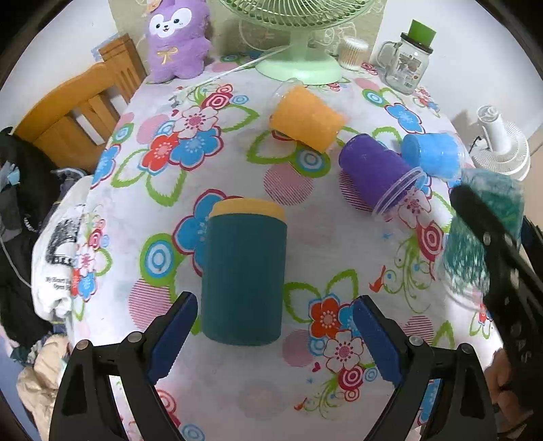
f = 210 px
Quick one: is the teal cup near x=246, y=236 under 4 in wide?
yes
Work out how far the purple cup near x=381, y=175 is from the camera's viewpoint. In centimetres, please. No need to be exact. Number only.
17
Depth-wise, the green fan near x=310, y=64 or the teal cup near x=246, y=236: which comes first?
teal cup
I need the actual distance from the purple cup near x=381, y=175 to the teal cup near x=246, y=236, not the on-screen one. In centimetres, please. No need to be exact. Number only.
13
